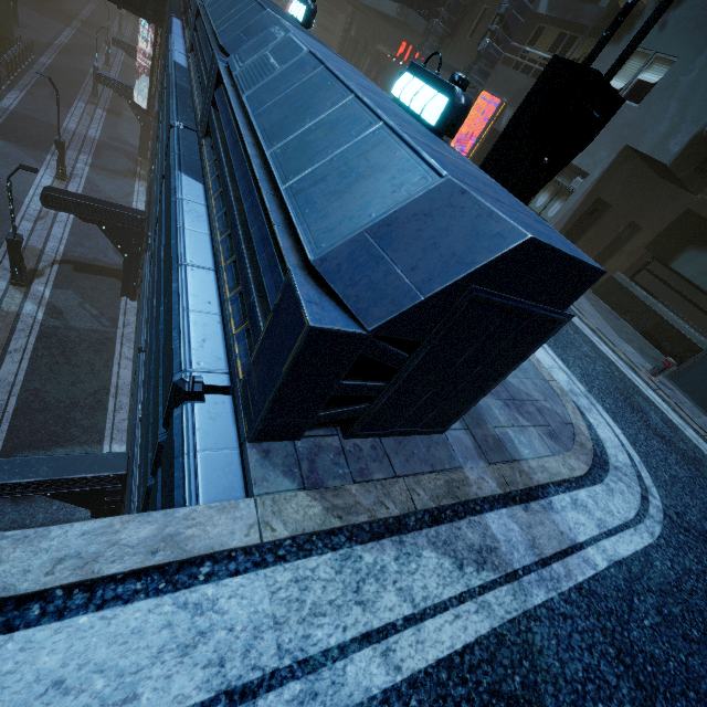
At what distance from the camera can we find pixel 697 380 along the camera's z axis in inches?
356

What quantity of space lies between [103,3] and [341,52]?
5853 centimetres

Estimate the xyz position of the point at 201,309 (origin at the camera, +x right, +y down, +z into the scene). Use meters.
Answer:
(-1.49, -0.43, 3.46)

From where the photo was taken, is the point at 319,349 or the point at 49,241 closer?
the point at 319,349

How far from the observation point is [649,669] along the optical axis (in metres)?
2.79

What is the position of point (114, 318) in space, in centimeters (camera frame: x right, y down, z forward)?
(-1171, -170, 1731)

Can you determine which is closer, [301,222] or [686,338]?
[301,222]

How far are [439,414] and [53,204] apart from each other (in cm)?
1825

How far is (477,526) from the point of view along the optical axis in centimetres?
302

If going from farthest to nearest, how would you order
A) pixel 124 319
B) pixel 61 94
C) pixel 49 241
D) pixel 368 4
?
1. pixel 61 94
2. pixel 368 4
3. pixel 49 241
4. pixel 124 319

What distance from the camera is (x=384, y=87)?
23.5 meters

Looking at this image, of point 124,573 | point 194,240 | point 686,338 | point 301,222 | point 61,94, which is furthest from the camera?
point 61,94

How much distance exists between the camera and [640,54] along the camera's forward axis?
1143 cm

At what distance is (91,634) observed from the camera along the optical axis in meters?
1.57

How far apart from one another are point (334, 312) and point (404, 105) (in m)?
3.35

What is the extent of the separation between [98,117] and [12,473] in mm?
35821

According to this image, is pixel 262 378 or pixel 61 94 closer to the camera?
pixel 262 378

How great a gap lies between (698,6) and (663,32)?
81 centimetres

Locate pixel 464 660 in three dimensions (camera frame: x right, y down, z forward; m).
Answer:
(0.69, 1.91, 2.20)

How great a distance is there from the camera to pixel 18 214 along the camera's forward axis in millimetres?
19000

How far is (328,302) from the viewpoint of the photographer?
207cm

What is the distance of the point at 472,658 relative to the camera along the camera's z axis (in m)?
2.22

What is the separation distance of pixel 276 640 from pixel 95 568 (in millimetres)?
964
